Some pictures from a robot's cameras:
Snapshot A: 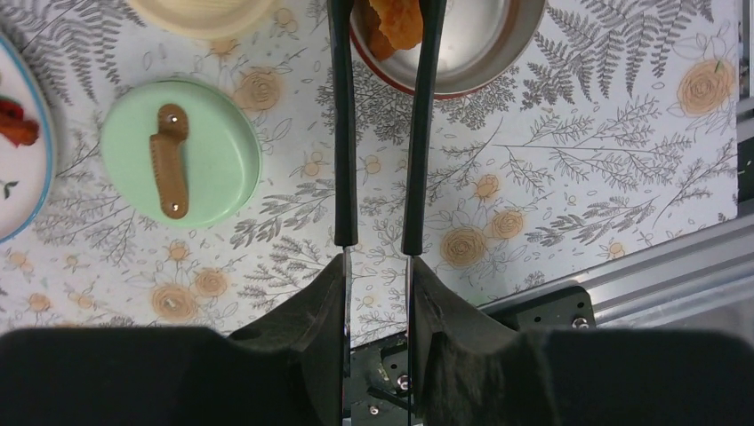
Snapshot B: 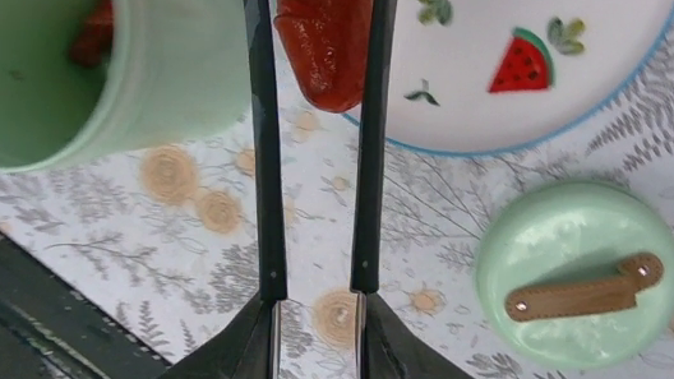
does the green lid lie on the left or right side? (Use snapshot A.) left
